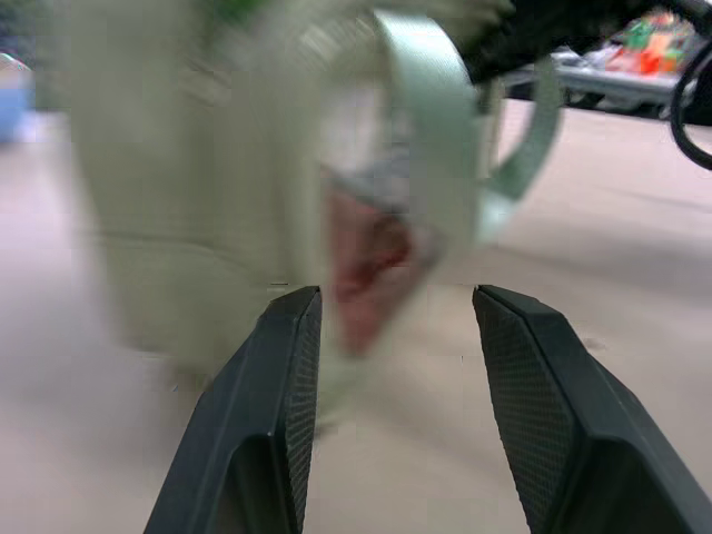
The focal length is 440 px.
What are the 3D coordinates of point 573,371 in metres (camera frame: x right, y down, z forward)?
(0.033, 0.015, 0.065)

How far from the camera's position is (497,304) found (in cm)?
9.0

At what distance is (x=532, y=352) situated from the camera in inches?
2.78

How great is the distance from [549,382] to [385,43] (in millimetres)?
87

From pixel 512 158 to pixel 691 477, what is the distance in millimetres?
216

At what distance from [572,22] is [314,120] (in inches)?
5.11

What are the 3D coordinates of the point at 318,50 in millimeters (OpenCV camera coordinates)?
(-9, -52, 102)

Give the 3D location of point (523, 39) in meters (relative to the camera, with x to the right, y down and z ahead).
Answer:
(0.066, -0.092, 0.172)

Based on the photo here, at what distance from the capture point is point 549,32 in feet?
0.56

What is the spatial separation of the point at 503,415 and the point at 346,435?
0.09 meters

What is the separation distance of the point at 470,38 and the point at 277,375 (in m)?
0.16

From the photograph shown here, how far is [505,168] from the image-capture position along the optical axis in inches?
9.73

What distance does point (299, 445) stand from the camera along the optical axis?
6.7cm

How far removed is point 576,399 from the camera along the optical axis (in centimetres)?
6.1

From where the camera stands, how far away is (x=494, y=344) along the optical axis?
89mm

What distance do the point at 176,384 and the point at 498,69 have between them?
0.18 meters

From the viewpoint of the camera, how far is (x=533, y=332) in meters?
0.07

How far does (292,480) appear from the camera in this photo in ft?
0.21
